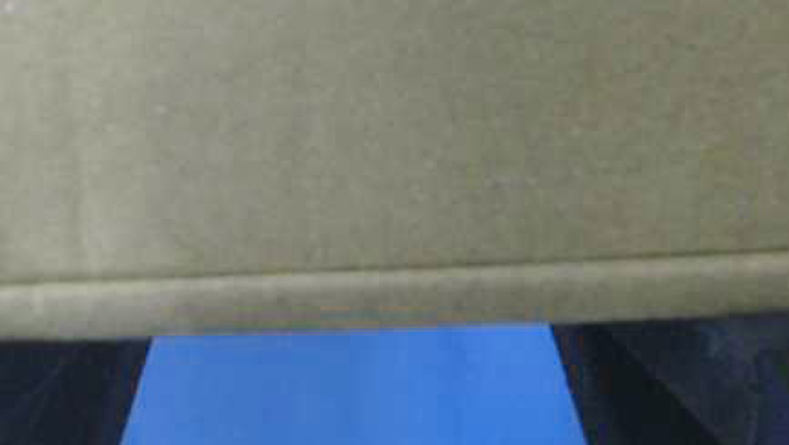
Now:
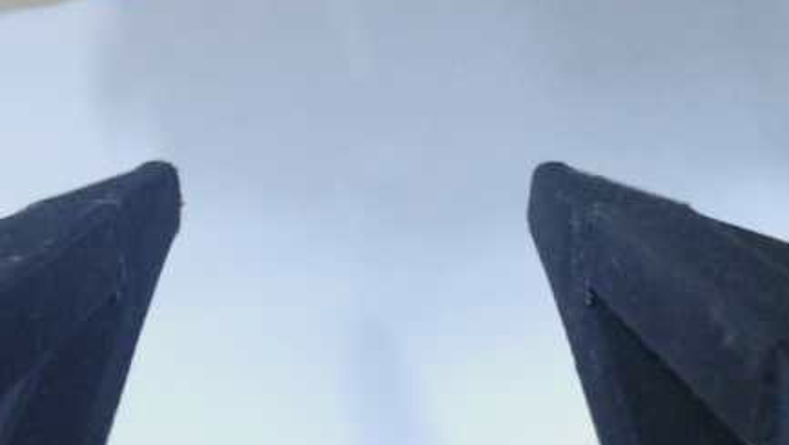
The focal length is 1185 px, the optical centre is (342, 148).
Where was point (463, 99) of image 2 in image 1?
out of view
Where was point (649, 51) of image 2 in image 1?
out of view
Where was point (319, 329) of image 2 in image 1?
out of view
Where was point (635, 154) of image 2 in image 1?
out of view
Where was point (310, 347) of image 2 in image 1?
out of view
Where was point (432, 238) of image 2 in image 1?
out of view
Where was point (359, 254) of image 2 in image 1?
out of view
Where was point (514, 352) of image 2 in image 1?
out of view
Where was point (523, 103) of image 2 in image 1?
out of view
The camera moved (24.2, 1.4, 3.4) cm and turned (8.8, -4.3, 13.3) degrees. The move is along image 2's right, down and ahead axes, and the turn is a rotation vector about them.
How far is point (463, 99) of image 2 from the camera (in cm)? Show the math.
Same point in image 1: out of view, so can't triangulate
Depth ≈ 24.8 cm
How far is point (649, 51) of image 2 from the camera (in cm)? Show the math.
Same point in image 1: out of view, so can't triangulate
Depth ≈ 24.5 cm
